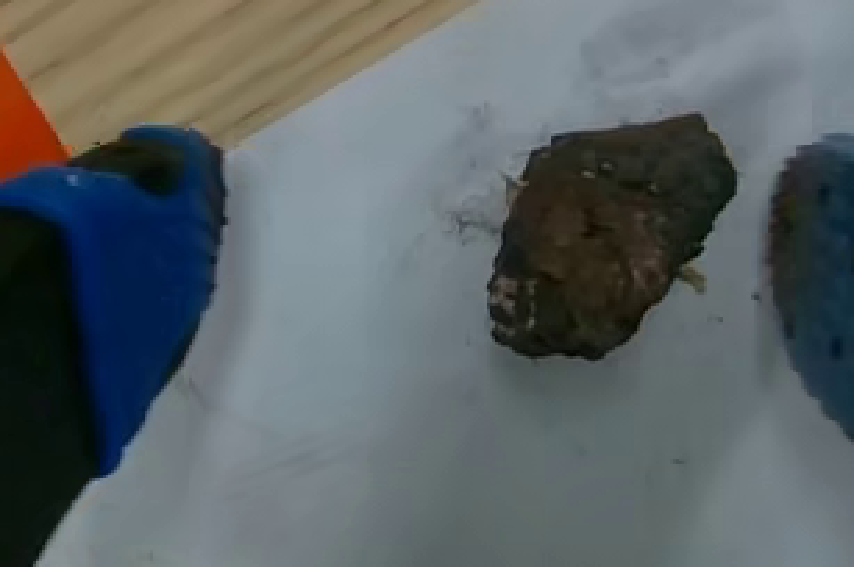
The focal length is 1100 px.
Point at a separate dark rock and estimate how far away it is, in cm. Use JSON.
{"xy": [618, 207], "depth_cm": 10.2}
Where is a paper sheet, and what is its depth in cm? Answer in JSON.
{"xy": [396, 562], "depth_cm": 13.1}
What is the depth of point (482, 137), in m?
0.12
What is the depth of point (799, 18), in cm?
11.3
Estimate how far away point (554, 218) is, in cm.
10.4
